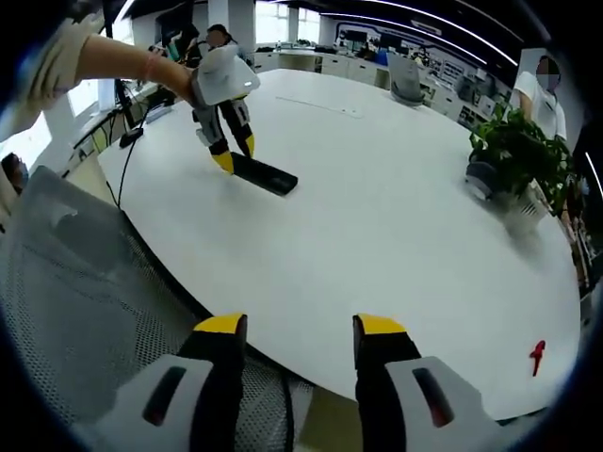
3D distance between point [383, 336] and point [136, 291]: 28cm
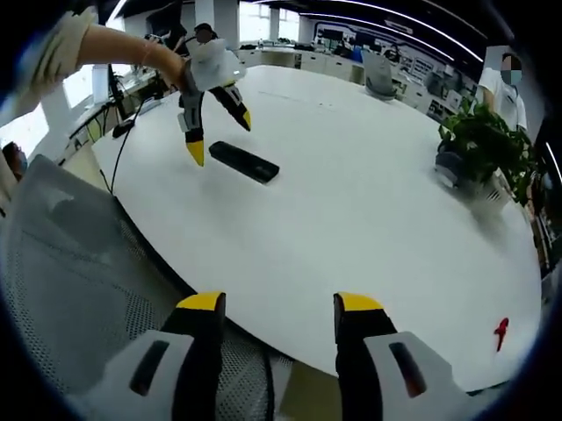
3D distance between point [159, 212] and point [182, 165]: 11cm
